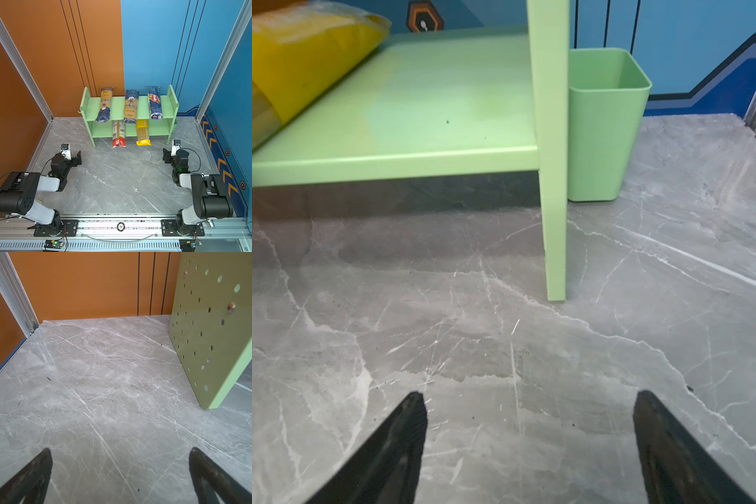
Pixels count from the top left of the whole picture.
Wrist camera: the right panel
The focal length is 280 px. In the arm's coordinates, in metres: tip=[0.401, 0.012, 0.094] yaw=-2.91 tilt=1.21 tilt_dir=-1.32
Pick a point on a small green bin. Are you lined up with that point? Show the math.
Small green bin: at (603, 122)
Going straight down, the gripper lands at: (539, 451)
Error right in the image ≈ 0.057 m
Error up in the image ≈ 0.183 m
Image right, in the arm's axes = (cos(yaw), sin(yaw)) = (cos(-2.91), sin(-2.91)) = (-0.973, -0.230)
Image up, in the arm's axes = (-sin(yaw), cos(yaw)) = (0.230, -0.973)
Move = error right × image right + error up × image up = 0.057 × (-0.973, -0.230) + 0.183 × (0.230, -0.973) = (-0.013, -0.191) m
New position = tip + move = (0.401, 0.012) + (-0.013, -0.191) = (0.388, -0.179) m
Distance to move = √((-0.013)² + (-0.191)²) = 0.191 m
Lined up (within 0.02 m)? 0.191 ≥ 0.02, so no
